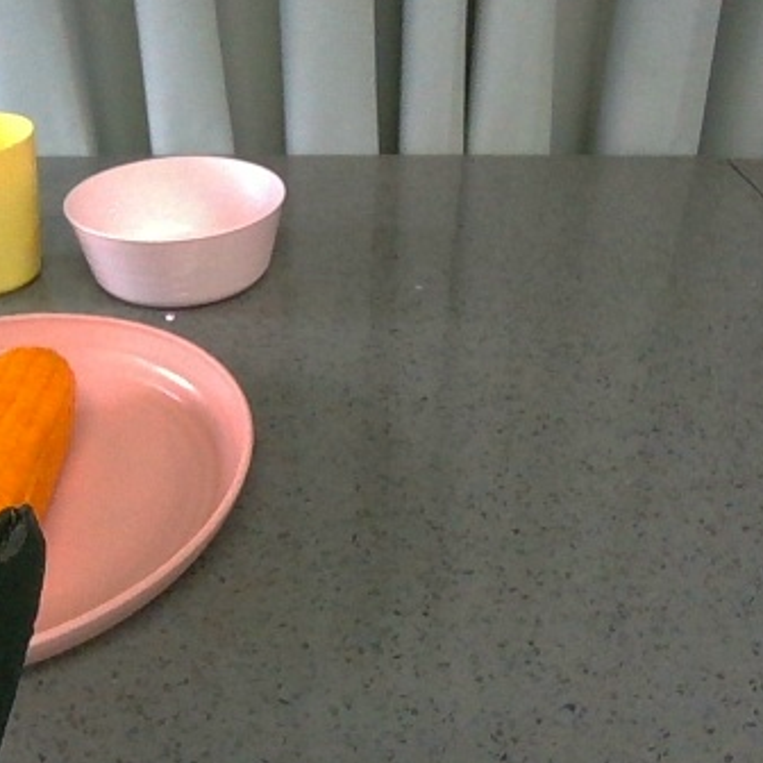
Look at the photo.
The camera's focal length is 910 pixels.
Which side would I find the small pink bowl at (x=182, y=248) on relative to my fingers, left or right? Left.
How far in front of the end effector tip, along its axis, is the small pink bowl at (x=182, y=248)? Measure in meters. 0.34 meters.
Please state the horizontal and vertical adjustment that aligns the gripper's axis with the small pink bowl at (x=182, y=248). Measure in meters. Left: 0.07 meters and down: 0.13 meters.
